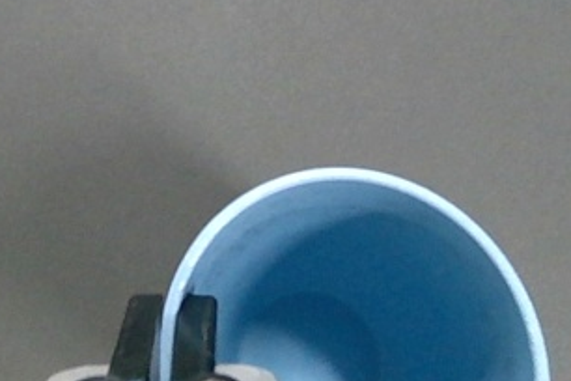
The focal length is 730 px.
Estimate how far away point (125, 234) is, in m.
0.252
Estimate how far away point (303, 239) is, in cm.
18.9
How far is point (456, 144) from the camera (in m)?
0.266
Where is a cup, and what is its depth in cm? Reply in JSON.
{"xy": [402, 324], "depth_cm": 19.5}
